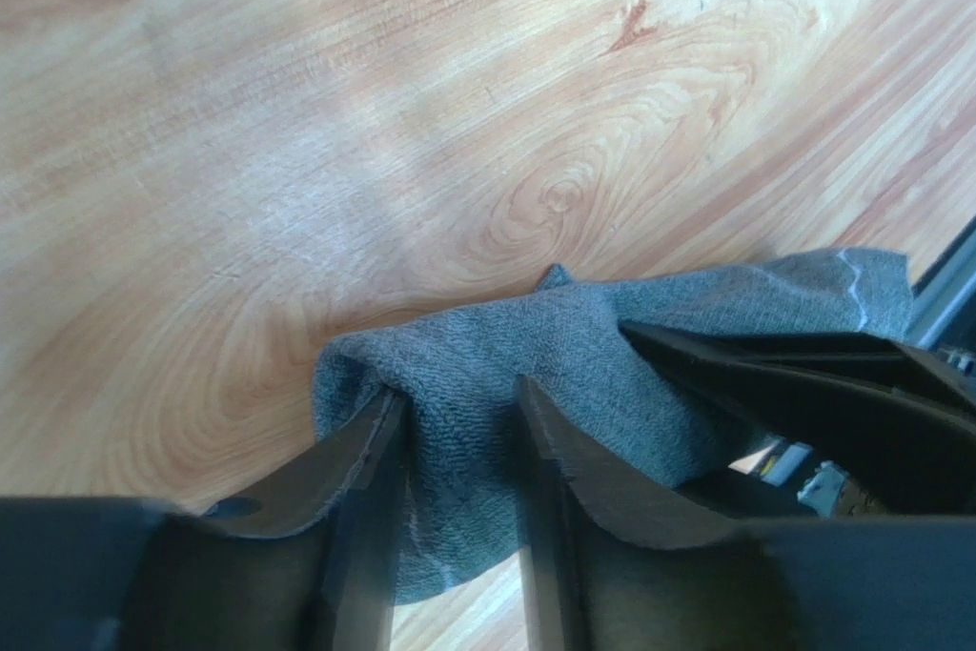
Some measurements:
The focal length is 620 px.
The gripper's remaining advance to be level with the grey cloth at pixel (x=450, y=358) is 0.5 cm.
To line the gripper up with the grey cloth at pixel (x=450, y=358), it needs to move 0.3 cm left.
